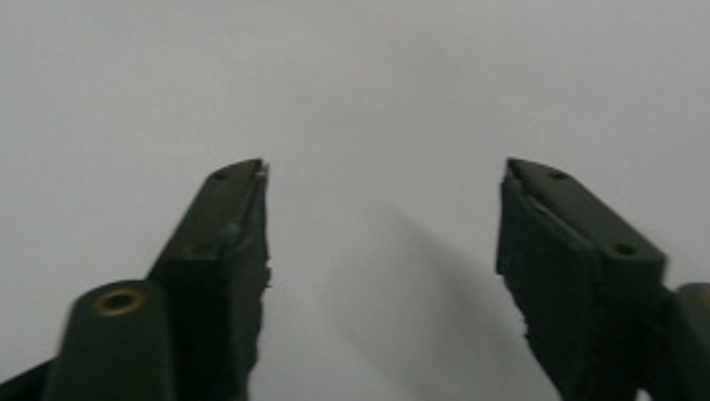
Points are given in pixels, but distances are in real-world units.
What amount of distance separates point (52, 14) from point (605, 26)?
6.91 inches

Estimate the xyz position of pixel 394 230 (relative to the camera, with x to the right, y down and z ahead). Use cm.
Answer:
(0.9, 0.7, 13.6)

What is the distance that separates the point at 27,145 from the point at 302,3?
92mm

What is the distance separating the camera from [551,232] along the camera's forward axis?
0.081 m

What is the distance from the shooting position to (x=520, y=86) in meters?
0.154

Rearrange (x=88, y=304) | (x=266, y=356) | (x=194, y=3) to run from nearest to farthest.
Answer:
(x=88, y=304)
(x=266, y=356)
(x=194, y=3)

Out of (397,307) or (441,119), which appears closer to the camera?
(397,307)

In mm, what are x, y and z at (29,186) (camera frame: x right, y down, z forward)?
(-88, -4, 147)

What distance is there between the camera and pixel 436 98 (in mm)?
154

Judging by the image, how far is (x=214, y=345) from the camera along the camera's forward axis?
72 millimetres

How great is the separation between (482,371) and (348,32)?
10.3cm

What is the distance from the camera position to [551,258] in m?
0.081

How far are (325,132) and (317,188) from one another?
17 mm

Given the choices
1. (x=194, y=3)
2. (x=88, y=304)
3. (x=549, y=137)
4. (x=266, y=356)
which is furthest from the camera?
(x=194, y=3)

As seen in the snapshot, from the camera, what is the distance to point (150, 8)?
176 millimetres

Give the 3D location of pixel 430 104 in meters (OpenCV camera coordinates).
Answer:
(0.021, -0.026, 0.153)

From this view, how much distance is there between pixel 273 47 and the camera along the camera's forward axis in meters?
0.165

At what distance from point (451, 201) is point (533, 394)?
0.152ft

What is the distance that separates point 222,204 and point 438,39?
104 mm

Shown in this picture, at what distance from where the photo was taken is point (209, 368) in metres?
0.073

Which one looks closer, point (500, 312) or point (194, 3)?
point (500, 312)

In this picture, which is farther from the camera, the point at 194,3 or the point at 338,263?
the point at 194,3

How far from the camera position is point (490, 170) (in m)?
0.143
